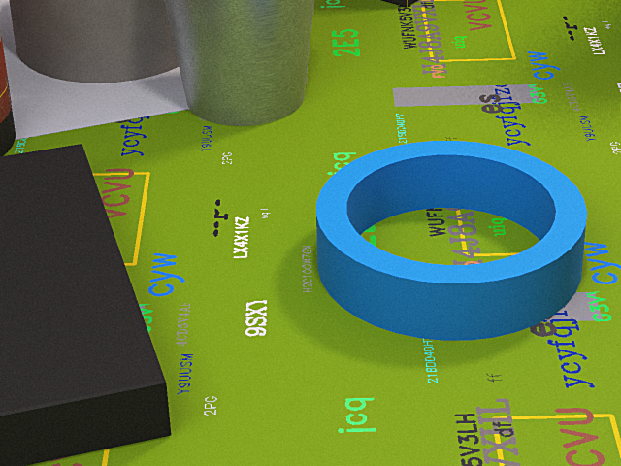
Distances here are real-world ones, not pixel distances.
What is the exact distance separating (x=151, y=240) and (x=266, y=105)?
0.10m

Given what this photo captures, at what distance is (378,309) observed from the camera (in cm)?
54.1

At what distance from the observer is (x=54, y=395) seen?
1.578 ft

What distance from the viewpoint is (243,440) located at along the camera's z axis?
0.50 m

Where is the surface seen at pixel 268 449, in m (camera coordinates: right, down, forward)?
(-0.013, 0.069, 0.492)

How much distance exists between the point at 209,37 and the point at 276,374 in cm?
17.8

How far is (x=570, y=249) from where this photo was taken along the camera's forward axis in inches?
21.29

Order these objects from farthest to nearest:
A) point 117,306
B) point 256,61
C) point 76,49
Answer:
point 76,49 → point 256,61 → point 117,306

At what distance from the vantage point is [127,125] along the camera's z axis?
26.51 inches

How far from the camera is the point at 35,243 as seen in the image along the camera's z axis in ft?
1.82

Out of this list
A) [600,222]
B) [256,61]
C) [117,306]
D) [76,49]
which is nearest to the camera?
[117,306]

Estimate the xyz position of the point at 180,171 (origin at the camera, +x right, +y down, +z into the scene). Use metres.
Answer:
(-0.053, -0.025, 0.639)

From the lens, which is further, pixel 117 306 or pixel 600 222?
pixel 600 222

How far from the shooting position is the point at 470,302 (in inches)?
20.82

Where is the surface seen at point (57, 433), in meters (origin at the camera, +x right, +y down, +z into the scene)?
(-0.079, 0.062, 0.484)

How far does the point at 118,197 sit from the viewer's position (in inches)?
24.54

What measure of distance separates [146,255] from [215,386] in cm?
8.6

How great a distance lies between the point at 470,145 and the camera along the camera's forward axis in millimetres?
604

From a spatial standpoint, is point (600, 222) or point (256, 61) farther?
point (256, 61)

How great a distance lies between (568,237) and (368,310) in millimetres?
75

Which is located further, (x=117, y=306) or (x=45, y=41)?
(x=45, y=41)

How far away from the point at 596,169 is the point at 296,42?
136mm

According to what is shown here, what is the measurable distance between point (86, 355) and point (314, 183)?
0.16 meters
